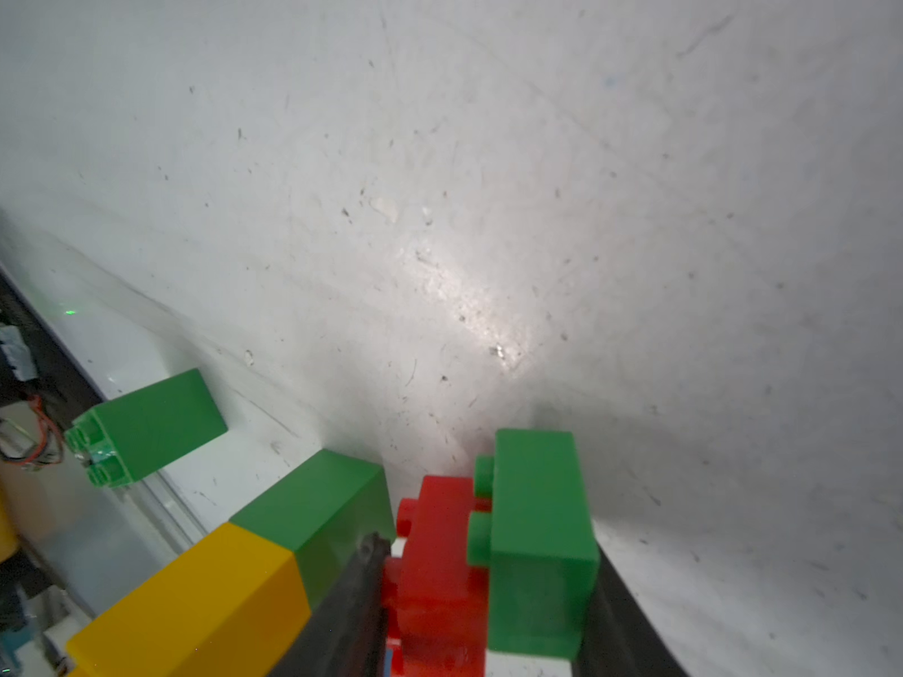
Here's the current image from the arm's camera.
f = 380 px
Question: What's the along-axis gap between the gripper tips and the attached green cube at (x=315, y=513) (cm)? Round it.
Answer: Roughly 2 centimeters.

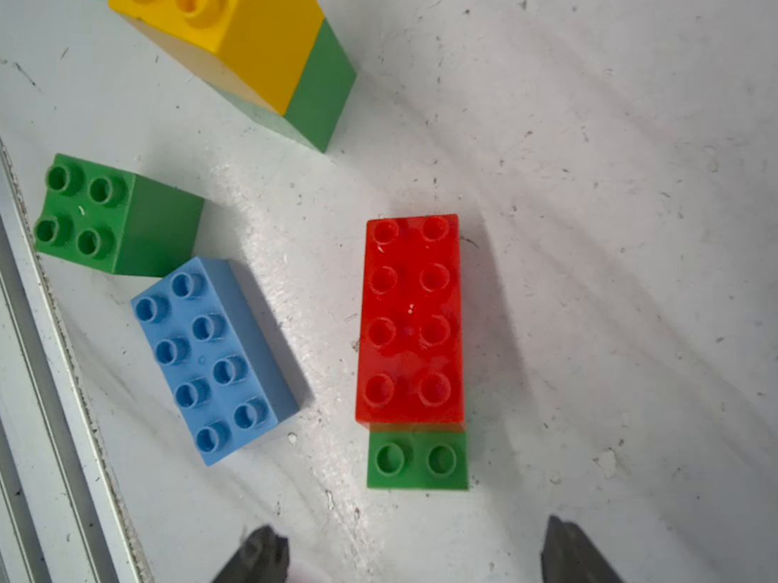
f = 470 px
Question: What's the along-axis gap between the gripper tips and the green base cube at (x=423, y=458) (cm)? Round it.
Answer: Roughly 5 centimeters.

